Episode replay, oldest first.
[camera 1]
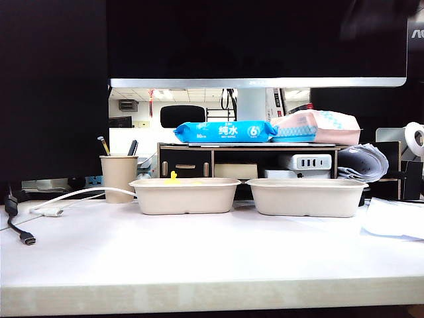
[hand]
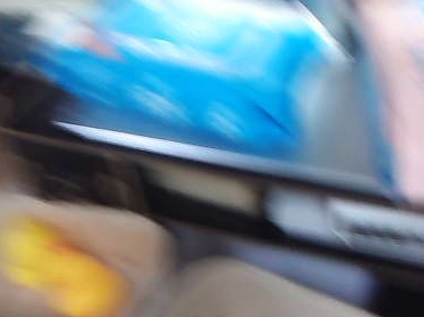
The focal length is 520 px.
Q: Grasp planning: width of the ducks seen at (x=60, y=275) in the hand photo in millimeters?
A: 49 mm
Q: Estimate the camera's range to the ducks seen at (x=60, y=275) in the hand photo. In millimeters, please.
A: 387 mm
